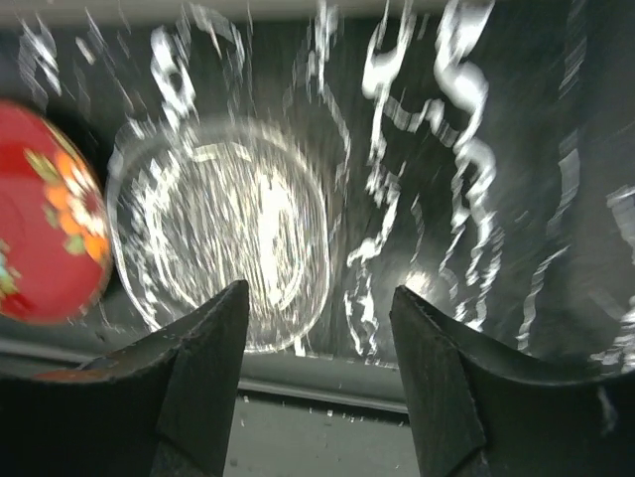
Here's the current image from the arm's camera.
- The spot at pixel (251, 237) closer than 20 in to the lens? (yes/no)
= Yes.
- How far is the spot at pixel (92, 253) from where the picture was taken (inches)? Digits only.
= 10.9
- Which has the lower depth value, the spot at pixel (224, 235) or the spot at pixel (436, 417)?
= spot at pixel (436, 417)
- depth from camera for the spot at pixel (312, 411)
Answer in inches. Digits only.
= 11.0
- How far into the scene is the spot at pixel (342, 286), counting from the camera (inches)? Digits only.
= 9.9
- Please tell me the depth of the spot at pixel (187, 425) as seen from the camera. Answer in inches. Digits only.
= 3.3
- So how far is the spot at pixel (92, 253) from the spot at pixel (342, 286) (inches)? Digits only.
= 7.1
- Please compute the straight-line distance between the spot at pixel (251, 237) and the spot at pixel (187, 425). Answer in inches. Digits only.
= 7.1
